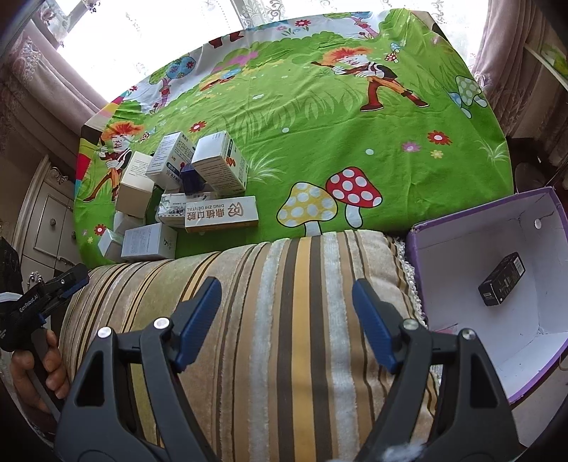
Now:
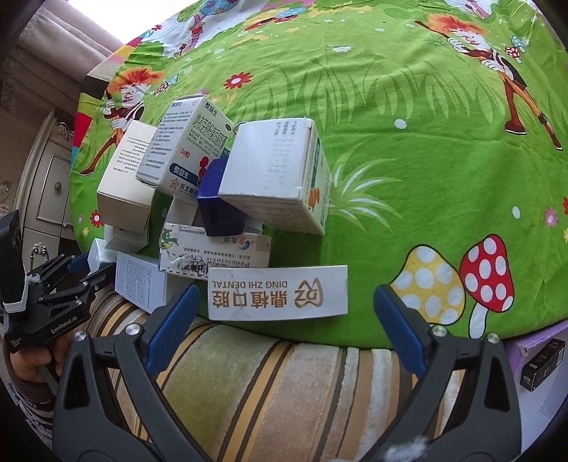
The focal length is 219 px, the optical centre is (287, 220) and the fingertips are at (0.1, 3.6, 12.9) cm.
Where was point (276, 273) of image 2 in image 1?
[218, 202]
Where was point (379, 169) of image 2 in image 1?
[273, 154]
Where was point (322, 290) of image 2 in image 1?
[242, 208]
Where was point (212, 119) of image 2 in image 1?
[185, 143]
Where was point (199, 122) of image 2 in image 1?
[179, 144]
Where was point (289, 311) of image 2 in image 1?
[225, 218]
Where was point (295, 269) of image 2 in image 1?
[228, 199]
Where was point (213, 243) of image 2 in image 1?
[188, 199]
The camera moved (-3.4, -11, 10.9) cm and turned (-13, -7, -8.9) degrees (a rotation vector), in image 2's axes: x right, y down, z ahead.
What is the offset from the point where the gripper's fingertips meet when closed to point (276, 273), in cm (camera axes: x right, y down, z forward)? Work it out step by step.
In image 1: (218, 202)
Lens distortion: small
With the camera's turn undone = (218, 202) rotated by (13, 7, 8.9) degrees = (251, 143)
Disparity in y = 143 - 273 = -130 px
Pixels from centre = 143 - 220 = -77 px
Depth = (focal length * move down - pixels from centre * move ahead) / disparity = (219 * (-11) - (-77) * 10.9) / (-130) = (-2409 - (-839.3)) / (-130) = -1569.7 / (-130) = 12.1 cm
Right of the camera = (x - centre x) * depth / focal length = (276 - 287) * 12.1 / 219 = -0.6 cm
Down from the camera = (y - centre y) * depth / focal length = (273 - 220) * 12.1 / 219 = 2.9 cm
Offset = (right, down, depth) - fingertips = (-0.6, 2.9, 12.1) - (0.1, 3.6, 12.9) = (-0.7, -0.7, -0.8) cm
Between the fingers? yes
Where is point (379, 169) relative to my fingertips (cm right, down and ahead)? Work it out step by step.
In image 1: (273, 154)
Lens distortion: small
With the camera's turn undone = (273, 154) rotated by (13, 7, 8.9) degrees = (315, 95)
Disparity in y = 95 - 169 = -74 px
Pixels from centre = 95 - 220 = -125 px
Depth = (focal length * move down - pixels from centre * move ahead) / disparity = (219 * (-11) - (-125) * 10.9) / (-74) = (-2409 - (-1362.5)) / (-74) = -1046.5 / (-74) = 14.1 cm
Right of the camera ~ 6.5 cm
Down from the camera ~ -3.6 cm
Offset = (right, down, depth) - fingertips = (6.5, -3.6, 14.1) - (0.1, 3.6, 12.9) = (6.4, -7.2, 1.2) cm
Between the fingers? no
